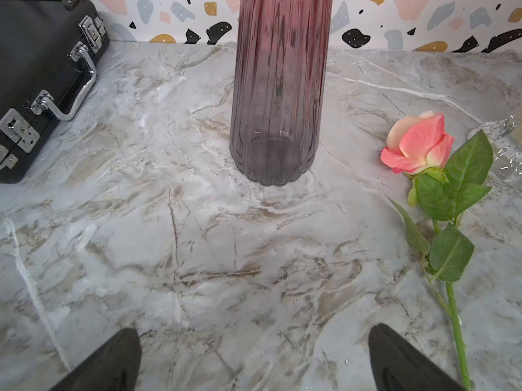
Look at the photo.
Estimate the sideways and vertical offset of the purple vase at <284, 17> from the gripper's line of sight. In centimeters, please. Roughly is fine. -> Right 2 cm, up 12 cm.
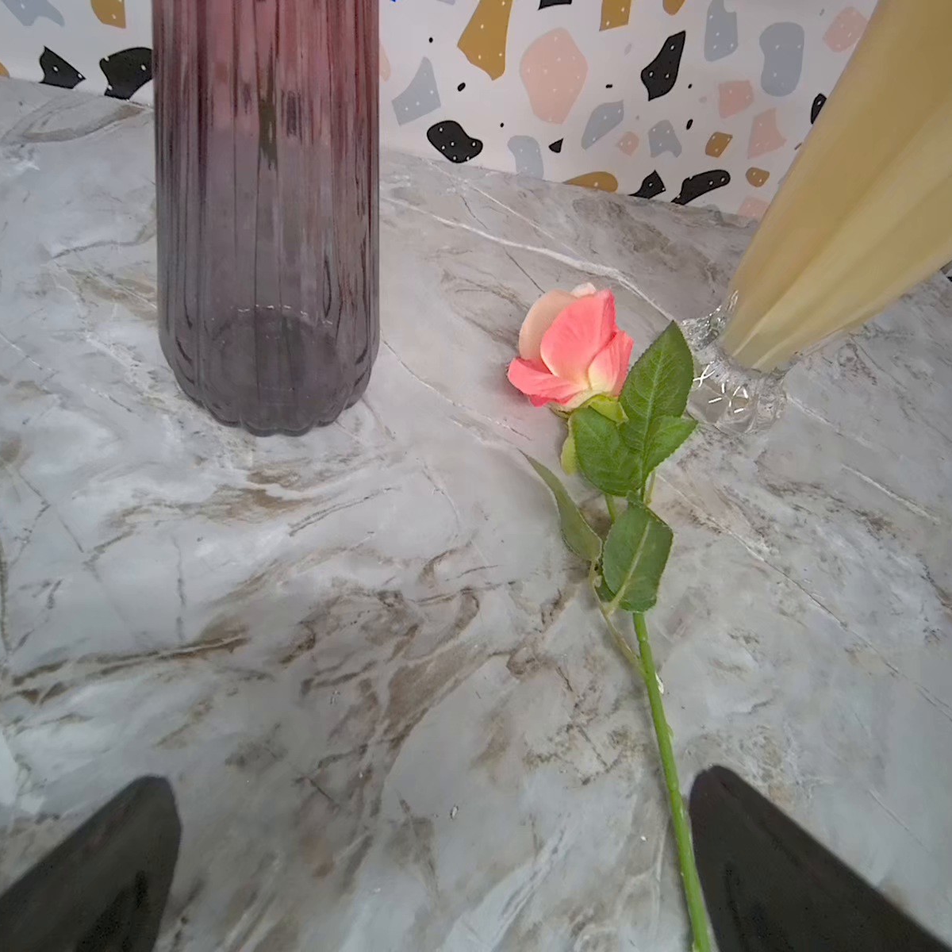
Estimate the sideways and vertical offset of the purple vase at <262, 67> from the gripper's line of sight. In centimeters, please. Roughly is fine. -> Left 5 cm, up 12 cm.
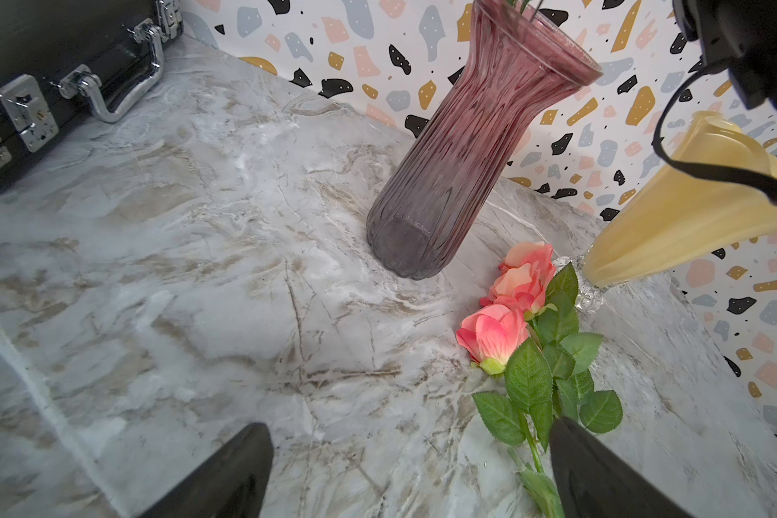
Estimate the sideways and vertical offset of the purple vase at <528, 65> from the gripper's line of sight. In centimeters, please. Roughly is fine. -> Right 7 cm, up 11 cm.
